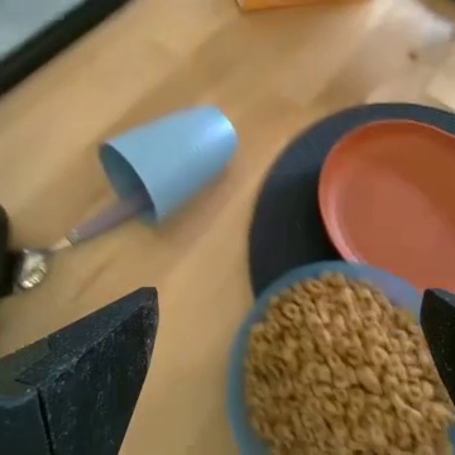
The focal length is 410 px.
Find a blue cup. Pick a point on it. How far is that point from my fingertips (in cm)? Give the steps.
Where the fingertips would meet: pixel (288, 303), depth ≈ 11.0 cm
Blue cup: pixel (166, 157), depth ≈ 32.0 cm
Ahead = object depth − fingertip depth = 32.0 − 11.0 = 21.0 cm
Right of the fingertips ≈ -7.6 cm
Down from the fingertips ≈ -7.7 cm
Total distance = √(ahead² + right² + down²) = √(21.0² + (-7.6)² + (-7.7)²) = 23.6 cm
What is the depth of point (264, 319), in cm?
29.9
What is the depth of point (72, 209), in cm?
36.3
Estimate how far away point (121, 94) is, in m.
0.420
